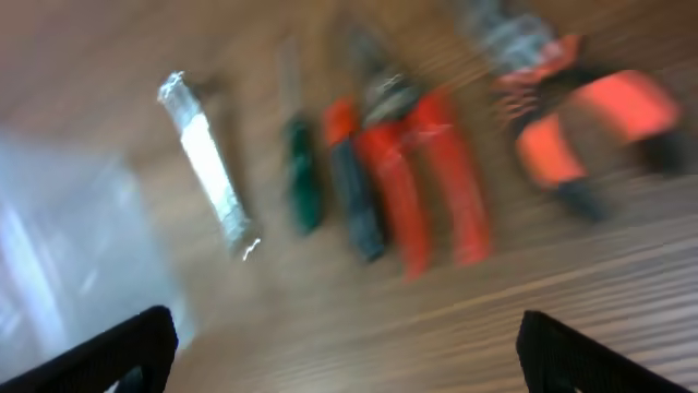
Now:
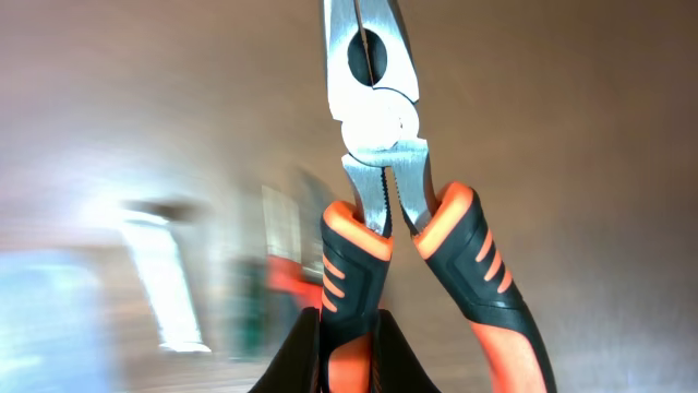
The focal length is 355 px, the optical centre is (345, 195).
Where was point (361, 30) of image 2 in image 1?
moved
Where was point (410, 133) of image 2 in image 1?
moved
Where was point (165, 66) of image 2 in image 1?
out of view
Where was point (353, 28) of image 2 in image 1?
moved
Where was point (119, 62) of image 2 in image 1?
out of view
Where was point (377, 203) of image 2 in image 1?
moved
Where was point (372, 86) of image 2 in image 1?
moved
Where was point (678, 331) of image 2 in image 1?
out of view
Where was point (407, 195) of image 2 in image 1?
moved
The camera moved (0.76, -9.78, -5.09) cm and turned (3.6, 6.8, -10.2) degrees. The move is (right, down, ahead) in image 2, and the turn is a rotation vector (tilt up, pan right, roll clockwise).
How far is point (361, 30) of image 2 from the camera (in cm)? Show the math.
In image 1: it moved, so can't triangulate
Depth by eye: about 7.7 cm
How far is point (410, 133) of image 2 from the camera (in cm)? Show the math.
In image 1: it moved, so can't triangulate
Depth by eye: about 7.5 cm
